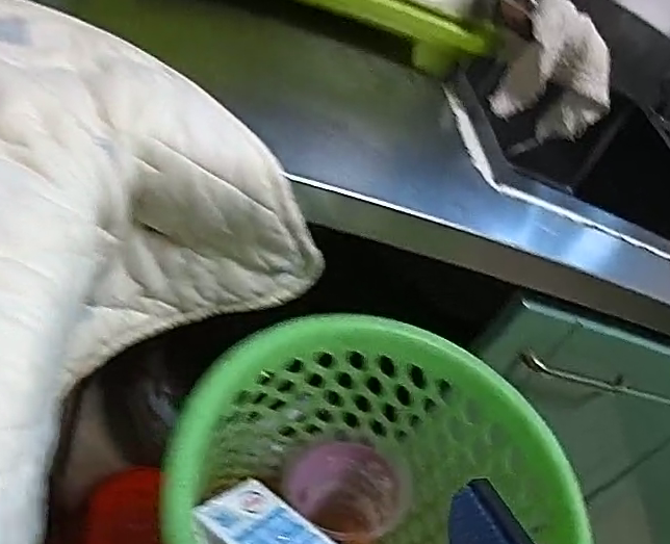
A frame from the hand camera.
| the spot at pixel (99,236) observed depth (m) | 0.31 |
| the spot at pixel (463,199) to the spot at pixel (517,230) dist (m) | 0.05 |
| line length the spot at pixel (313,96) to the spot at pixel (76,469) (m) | 0.63 |
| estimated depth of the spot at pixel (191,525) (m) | 0.27 |
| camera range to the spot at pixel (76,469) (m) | 0.81 |
